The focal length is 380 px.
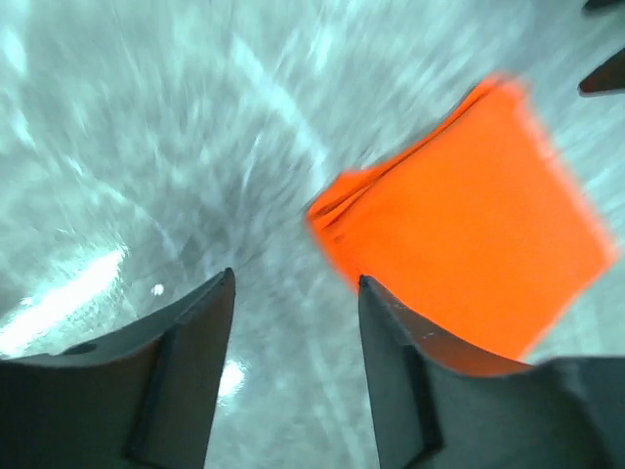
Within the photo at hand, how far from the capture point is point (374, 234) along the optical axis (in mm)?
278

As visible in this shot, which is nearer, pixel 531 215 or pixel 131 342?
pixel 131 342

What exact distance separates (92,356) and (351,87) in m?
0.278

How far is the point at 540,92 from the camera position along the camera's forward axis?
380 millimetres

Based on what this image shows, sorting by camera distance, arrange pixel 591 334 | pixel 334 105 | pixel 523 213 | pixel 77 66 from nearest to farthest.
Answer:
pixel 77 66, pixel 334 105, pixel 523 213, pixel 591 334

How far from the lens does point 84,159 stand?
0.228 metres

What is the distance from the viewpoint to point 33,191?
0.217 meters

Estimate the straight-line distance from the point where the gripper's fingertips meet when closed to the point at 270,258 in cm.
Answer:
12.2

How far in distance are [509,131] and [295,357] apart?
26.1 centimetres

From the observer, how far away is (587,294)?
396 mm

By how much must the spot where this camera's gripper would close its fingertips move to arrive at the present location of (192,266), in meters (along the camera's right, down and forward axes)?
(-0.071, 0.001, 0.100)

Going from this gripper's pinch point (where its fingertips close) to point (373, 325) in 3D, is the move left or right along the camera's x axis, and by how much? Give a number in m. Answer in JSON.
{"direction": "right", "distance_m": 0.024}

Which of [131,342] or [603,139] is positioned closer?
[131,342]

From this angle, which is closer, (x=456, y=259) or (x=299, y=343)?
(x=299, y=343)

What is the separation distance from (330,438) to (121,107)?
0.269 m

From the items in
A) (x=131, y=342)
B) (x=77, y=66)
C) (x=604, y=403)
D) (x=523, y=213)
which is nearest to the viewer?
(x=604, y=403)

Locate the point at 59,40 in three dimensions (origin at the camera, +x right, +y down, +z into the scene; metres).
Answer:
(-0.150, -0.117, 0.225)

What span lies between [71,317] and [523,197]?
35.2 centimetres

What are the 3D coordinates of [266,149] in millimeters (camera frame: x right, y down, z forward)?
(-32, -62, 271)

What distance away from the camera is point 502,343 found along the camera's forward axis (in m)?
0.312

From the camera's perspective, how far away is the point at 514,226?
32.5 cm

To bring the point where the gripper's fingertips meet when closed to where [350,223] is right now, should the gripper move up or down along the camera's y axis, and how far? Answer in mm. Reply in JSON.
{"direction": "up", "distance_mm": 28}

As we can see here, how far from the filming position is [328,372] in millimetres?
283

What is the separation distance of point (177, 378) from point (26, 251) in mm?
185

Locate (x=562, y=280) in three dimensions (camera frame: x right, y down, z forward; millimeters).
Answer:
(226, 39, 340)

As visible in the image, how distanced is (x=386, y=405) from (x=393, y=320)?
0.021 m

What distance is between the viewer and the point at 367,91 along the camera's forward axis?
0.997 ft
